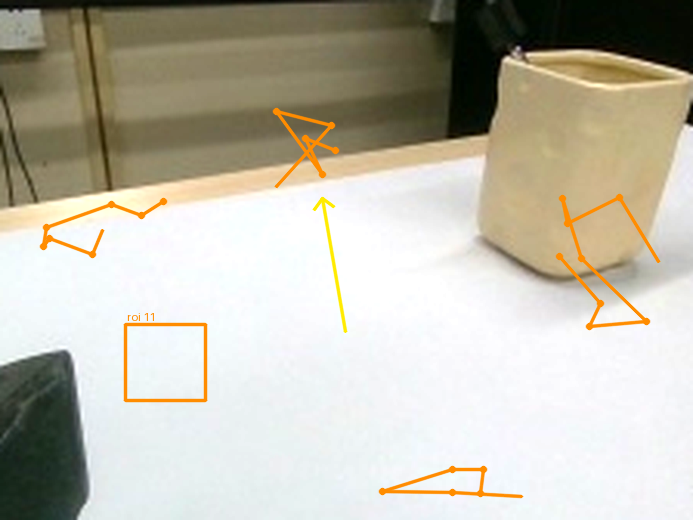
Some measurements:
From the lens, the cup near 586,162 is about 34.0 cm away.
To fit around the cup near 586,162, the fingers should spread 9.8 cm.
